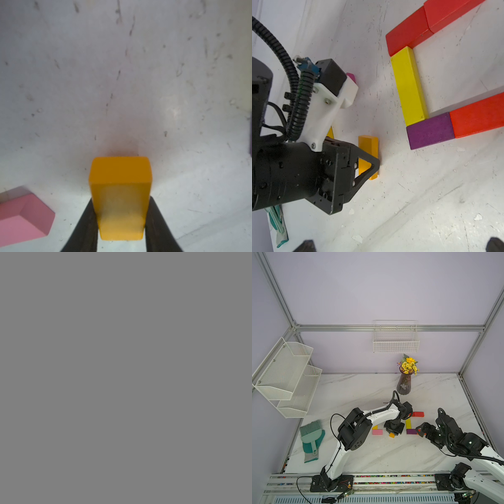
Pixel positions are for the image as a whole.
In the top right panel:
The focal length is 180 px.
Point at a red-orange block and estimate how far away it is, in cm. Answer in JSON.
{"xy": [483, 114], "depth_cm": 18.4}
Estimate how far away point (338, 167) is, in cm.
19.7
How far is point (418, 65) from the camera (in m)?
0.234
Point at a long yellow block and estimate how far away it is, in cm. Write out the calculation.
Pixel: (408, 87)
Endpoints: (400, 50), (417, 122)
Apparent size = √((417 - 400)² + (122 - 50)²) = 74 px
True size ≈ 9.1 cm
Depth = focal length × true size / apparent size = 180 × 9.1 / 74 = 22.1 cm
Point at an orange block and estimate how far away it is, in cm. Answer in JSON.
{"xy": [368, 145], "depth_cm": 28.0}
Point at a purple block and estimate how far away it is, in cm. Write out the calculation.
Pixel: (430, 132)
Endpoints: (408, 137), (452, 125)
Apparent size = √((452 - 408)² + (137 - 125)²) = 46 px
True size ≈ 5.8 cm
Depth = focal length × true size / apparent size = 180 × 5.8 / 46 = 22.7 cm
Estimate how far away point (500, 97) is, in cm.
17.5
